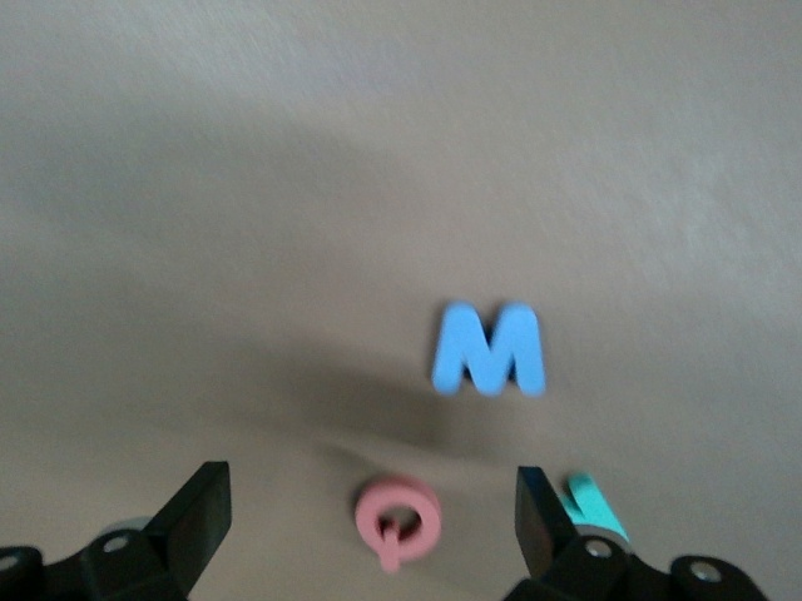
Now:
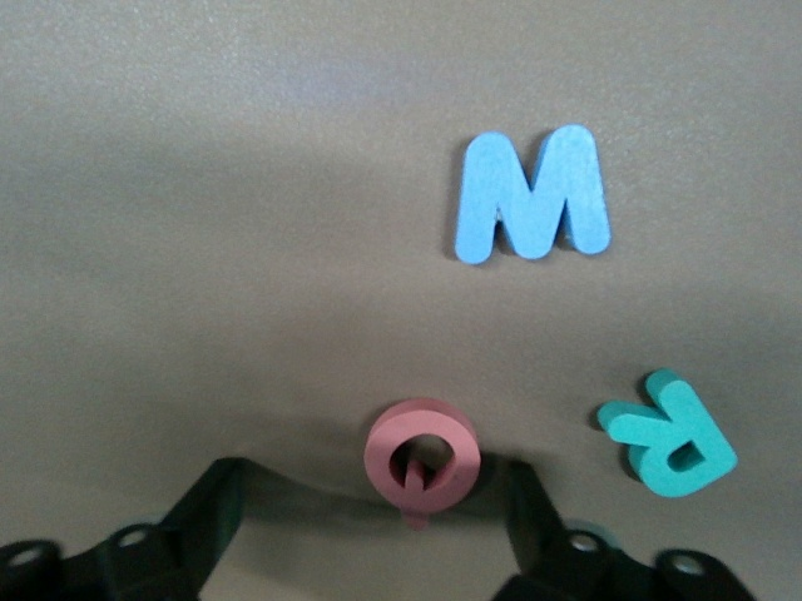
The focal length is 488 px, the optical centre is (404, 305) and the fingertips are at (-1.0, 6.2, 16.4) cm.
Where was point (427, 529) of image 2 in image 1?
[399, 570]
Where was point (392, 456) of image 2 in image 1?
[376, 516]
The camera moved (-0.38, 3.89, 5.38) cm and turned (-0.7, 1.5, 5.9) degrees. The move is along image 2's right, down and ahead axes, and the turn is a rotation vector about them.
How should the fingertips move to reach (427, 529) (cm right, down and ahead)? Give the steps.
Same point in image 1: (399, 570)
Lens distortion: small, but the parallax is too slight for a reliable depth
Estimated depth ≈ 14.9 cm
Right of the camera = (x − centre x) × depth ÷ focal length = (427 − 404) × 14.9 ÷ 488 = 0.7 cm
Down from the camera = (y − centre y) × depth ÷ focal length = (529 − 305) × 14.9 ÷ 488 = 6.8 cm
Offset = (right, down, depth) − fingertips = (0.7, 6.8, 14.9) − (-1.0, 6.2, 16.4) = (1.7, 0.6, -1.5) cm
Is that point where the fingertips would close? yes
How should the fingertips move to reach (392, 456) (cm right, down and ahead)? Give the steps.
Same point in image 1: (376, 516)
Lens distortion: small
Without the rotation = (376, 516) rotated by (0.7, -1.5, -5.9) degrees = (385, 512)
Shift in y = 512 − 456 = 56 px
Pixels from centre = 512 − 305 = 207 px
Depth = (focal length × move down − pixels from centre × move ahead) ÷ shift = (488 × 3.89 − 207 × 5.38) ÷ 56 = (1898.32 − 1113.66) ÷ 56 = 784.66 ÷ 56 = 14.0 cm
Right of the camera = (x − centre x) × depth ÷ focal length = (392 − 404) × 14.0 ÷ 488 = -0.3 cm
Down from the camera = (y − centre y) × depth ÷ focal length = (456 − 305) × 14.0 ÷ 488 = 4.3 cm
Offset = (right, down, depth) − fingertips = (-0.3, 4.3, 14.0) − (-1.0, 6.2, 16.4) = (0.7, -1.9, -2.4) cm
Is that point where the fingertips would close? no
